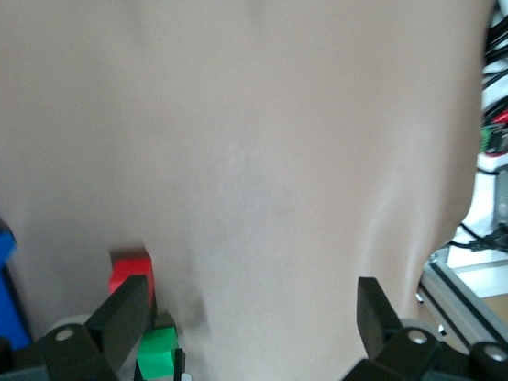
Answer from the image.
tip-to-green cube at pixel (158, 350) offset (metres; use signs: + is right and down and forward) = [-0.12, 0.17, 0.22]
